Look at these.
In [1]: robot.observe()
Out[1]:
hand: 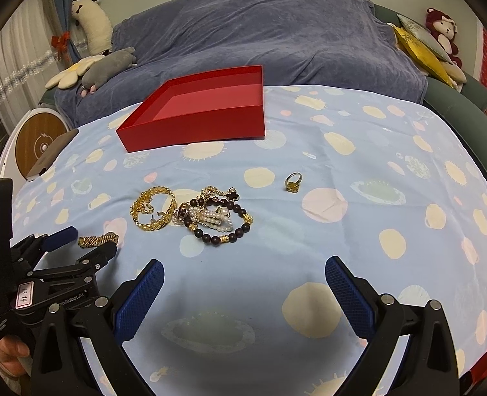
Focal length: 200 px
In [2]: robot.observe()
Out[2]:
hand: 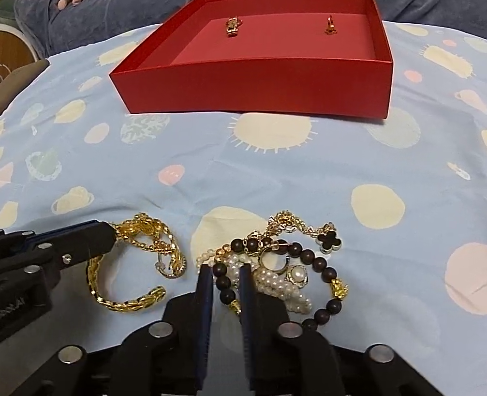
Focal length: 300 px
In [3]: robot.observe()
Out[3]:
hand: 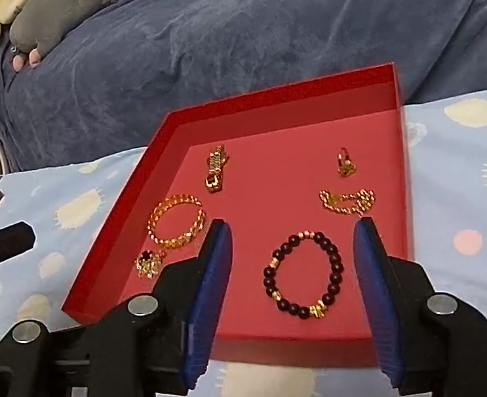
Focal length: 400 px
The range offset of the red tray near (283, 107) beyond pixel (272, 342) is 17.5 cm.
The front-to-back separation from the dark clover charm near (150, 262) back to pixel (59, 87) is 66.1 cm.
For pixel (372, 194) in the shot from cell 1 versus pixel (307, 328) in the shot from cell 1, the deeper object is pixel (372, 194) in the shot from cell 1.
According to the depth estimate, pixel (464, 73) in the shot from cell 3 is 65.2 cm from the camera.
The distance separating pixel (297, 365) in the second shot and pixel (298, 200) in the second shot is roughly 12.4 cm.
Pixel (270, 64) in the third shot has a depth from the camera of 77.9 cm.
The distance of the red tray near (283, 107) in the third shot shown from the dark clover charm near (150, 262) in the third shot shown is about 19.0 cm.
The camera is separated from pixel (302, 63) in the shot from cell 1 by 68.8 cm.
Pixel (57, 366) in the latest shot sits 7.5 cm from the camera.
